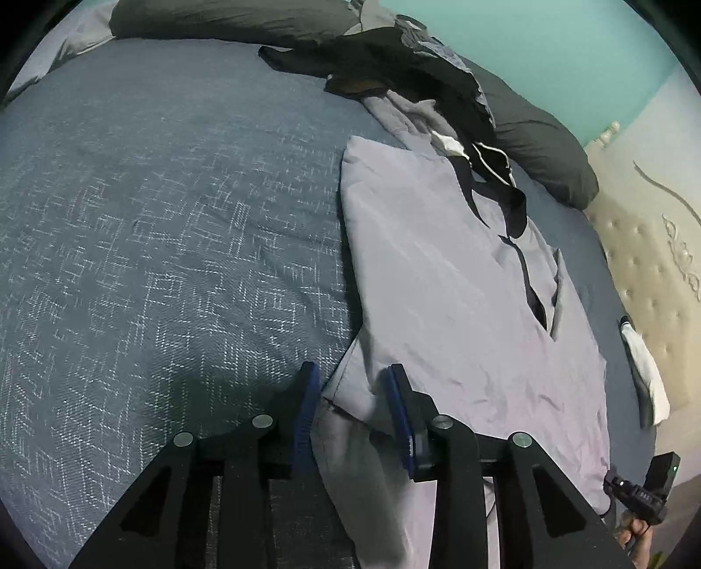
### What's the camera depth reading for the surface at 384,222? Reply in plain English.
About 19.0cm from the camera.

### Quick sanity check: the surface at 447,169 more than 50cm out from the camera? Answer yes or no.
No

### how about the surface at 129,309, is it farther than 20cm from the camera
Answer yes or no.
No

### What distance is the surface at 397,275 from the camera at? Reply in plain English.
Around 16.7cm.

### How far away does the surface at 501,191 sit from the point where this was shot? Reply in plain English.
About 38.0cm.

